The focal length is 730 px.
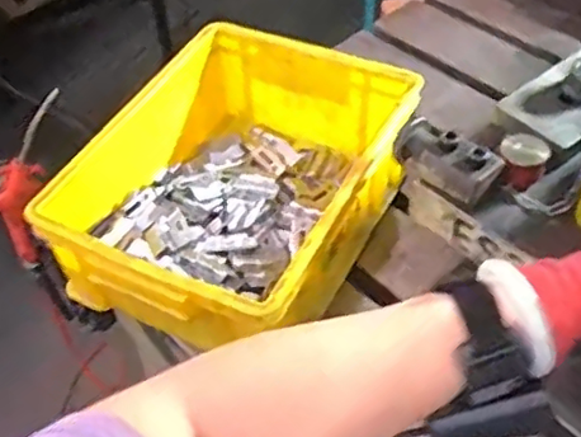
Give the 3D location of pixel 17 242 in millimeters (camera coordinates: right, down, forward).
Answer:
(-325, 28, 859)

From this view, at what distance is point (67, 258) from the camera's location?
693mm

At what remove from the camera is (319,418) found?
0.366 m

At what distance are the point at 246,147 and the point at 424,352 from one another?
1.750 feet

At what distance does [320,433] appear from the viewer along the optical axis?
0.367 m

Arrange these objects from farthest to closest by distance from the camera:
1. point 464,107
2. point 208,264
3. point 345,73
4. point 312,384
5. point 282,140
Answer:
point 464,107 > point 282,140 > point 345,73 > point 208,264 > point 312,384

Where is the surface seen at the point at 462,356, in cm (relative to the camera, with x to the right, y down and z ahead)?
(8.8, 7.1, 37.3)

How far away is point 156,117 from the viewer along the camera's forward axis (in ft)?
2.531

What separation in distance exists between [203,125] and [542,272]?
0.587 meters

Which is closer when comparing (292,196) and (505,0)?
(292,196)

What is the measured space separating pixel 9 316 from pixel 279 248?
161.2 cm

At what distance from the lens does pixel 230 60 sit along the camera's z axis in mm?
860

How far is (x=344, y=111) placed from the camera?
0.837 metres

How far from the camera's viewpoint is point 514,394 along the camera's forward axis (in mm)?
405

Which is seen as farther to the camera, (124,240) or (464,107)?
(464,107)

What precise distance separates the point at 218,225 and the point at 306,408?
1.212ft

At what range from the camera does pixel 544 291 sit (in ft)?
1.242

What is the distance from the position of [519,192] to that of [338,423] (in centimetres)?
35.2

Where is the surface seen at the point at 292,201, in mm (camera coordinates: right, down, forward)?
(2, -17, 729)

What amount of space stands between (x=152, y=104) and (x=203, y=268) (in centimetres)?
19.9

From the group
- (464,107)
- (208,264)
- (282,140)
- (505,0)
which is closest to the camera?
(208,264)

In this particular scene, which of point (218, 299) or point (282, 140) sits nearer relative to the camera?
point (218, 299)

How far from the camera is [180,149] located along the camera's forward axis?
2.876 ft
